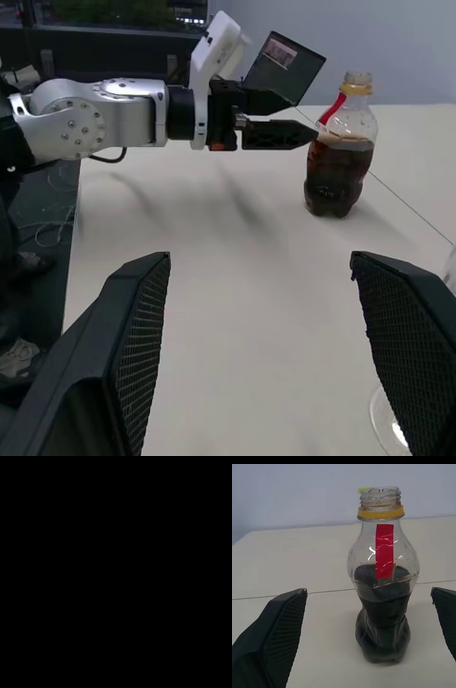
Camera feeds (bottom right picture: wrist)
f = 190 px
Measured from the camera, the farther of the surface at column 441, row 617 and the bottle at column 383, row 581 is the bottle at column 383, row 581.
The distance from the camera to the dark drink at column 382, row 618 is 144 millimeters.
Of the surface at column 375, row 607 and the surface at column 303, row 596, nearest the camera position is the surface at column 303, row 596.
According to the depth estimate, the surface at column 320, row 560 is 381 millimeters from the camera.
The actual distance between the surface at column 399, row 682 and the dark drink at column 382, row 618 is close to 61 millimeters.
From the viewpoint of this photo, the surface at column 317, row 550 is 429 millimeters away.
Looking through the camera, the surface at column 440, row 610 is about 91 millimeters away.
